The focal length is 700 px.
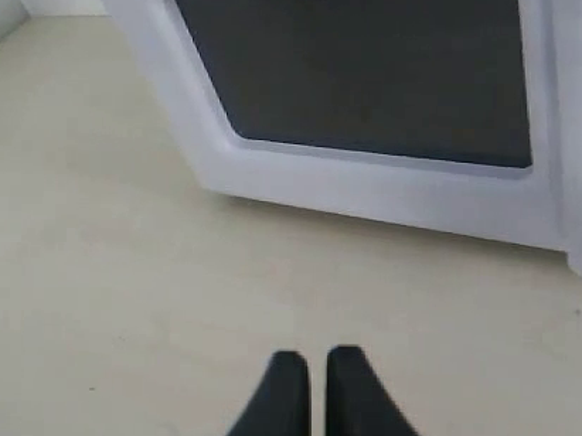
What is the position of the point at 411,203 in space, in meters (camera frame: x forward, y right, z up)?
(0.475, 0.083, 0.010)

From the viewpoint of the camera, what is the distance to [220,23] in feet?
1.48

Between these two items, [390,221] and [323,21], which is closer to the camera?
[323,21]

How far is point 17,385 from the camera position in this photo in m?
0.52

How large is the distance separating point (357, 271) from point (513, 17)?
0.22 m

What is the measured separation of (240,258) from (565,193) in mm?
268

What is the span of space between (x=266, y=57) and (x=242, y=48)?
0.059ft

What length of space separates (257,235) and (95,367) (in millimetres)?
156

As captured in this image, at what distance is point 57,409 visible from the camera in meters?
0.49

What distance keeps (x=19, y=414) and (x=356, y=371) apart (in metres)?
0.46

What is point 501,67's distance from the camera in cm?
36.6

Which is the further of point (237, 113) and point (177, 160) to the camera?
point (177, 160)

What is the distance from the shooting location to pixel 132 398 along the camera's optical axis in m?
0.48

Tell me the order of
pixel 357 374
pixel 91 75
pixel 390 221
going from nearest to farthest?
pixel 357 374 → pixel 390 221 → pixel 91 75

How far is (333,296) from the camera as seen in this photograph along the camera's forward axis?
491 mm

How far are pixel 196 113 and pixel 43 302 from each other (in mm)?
207

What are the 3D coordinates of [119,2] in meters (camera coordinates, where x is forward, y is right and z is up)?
(0.479, -0.116, 0.147)

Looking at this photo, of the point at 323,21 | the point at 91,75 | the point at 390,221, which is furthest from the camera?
the point at 91,75

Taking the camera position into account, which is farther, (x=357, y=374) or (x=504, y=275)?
(x=504, y=275)

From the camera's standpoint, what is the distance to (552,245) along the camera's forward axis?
0.43 m

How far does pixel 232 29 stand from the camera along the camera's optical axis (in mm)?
451

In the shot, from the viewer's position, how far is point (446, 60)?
38.2cm

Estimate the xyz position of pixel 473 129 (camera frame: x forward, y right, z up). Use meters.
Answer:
(0.412, 0.109, 0.053)
